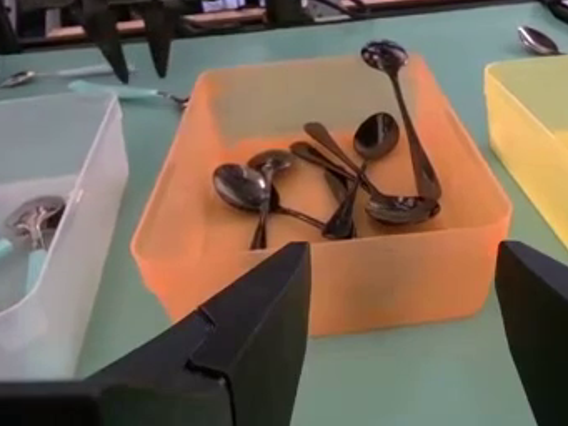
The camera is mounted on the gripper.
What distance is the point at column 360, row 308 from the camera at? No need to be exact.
11 inches
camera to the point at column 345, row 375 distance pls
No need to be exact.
11 inches
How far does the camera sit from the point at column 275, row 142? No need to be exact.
19 inches
